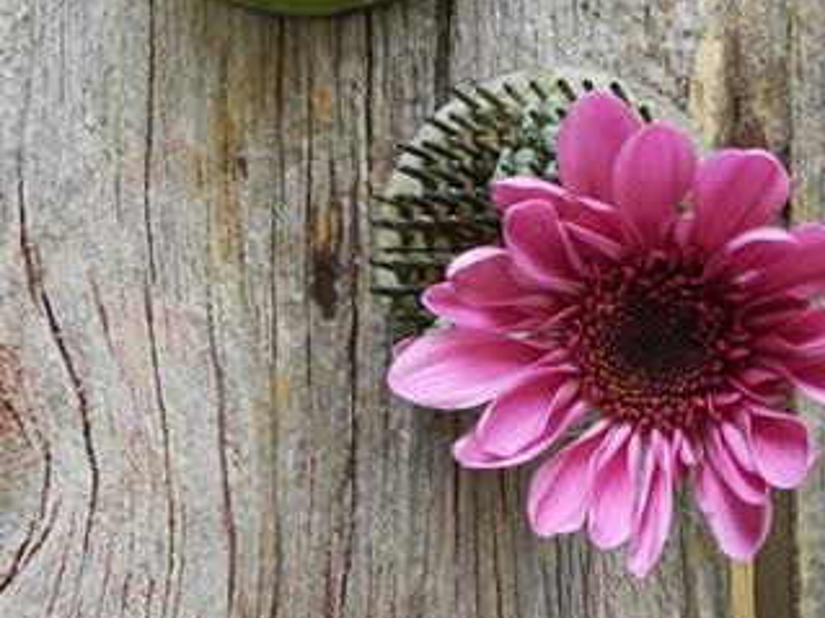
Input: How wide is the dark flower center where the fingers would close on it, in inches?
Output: 0.9 inches.
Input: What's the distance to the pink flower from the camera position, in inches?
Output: 14.1 inches.
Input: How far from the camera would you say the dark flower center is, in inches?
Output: 14.1 inches.
